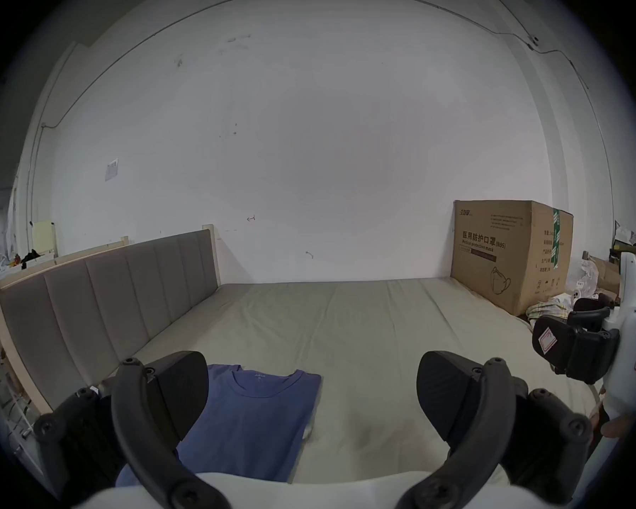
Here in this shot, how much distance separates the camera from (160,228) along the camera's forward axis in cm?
111.7

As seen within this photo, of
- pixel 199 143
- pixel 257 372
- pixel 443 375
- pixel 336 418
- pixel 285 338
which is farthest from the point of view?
pixel 199 143

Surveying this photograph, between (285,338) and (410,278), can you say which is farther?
(410,278)

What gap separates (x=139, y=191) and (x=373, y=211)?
1646mm

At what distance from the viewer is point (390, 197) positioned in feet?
3.524

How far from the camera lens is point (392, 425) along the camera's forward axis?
11.05 inches

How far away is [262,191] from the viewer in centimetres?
107.7

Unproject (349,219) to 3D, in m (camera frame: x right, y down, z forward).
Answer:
(0.174, -0.194, 1.103)

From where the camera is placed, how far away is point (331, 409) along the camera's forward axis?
0.338 m

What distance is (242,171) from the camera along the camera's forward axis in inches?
41.46

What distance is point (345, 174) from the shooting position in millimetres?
1055

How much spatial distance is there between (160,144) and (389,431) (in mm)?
1834

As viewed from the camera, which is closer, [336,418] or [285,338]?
[336,418]

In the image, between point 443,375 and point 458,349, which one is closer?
point 443,375

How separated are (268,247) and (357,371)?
85.8 cm

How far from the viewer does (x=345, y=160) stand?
3.411 feet

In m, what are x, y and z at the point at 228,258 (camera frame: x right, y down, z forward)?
(-0.548, 0.022, 1.154)

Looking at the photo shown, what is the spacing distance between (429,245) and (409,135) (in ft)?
2.224

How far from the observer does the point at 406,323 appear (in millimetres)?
656

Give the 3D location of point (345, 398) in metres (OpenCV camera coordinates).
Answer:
(0.064, 0.316, 0.365)

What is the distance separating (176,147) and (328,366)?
1508 millimetres

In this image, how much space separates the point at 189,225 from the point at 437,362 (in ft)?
4.543

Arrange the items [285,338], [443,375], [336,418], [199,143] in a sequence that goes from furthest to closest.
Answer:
[199,143]
[285,338]
[336,418]
[443,375]
